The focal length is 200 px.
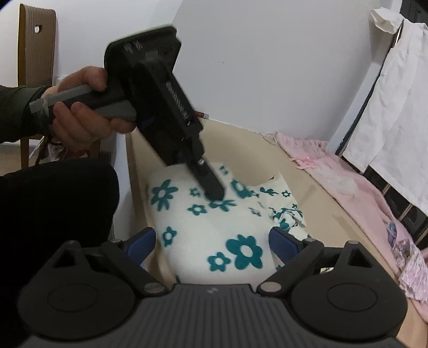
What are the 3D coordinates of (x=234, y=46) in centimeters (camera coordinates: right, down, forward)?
(5.4, -37.4, 46.1)

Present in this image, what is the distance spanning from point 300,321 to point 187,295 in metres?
0.034

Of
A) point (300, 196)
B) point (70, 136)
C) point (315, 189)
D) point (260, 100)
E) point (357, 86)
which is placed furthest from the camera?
point (357, 86)

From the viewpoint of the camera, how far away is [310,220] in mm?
342

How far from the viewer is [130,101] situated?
0.171 metres

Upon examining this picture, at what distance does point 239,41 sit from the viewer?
1.492 feet

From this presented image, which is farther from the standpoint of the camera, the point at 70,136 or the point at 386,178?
the point at 386,178

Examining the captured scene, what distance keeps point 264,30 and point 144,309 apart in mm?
645

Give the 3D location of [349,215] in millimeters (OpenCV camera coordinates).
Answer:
(366, 90, 452)

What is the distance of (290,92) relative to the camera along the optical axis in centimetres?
63.0

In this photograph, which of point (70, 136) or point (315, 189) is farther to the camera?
point (315, 189)

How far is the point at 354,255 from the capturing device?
0.071 meters

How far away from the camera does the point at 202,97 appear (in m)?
0.534

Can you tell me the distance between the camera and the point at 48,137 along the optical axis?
166 millimetres

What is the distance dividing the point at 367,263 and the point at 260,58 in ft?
1.994

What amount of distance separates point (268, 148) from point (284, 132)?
0.706 ft

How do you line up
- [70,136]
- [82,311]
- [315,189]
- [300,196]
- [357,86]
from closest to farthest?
[82,311] → [70,136] → [300,196] → [315,189] → [357,86]

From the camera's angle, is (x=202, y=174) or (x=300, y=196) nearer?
(x=202, y=174)

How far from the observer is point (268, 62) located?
525mm

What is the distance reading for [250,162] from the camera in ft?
1.450

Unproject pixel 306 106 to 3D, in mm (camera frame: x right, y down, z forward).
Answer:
(364, -301, 703)

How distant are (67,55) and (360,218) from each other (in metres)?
1.165

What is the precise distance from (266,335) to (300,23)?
743 millimetres
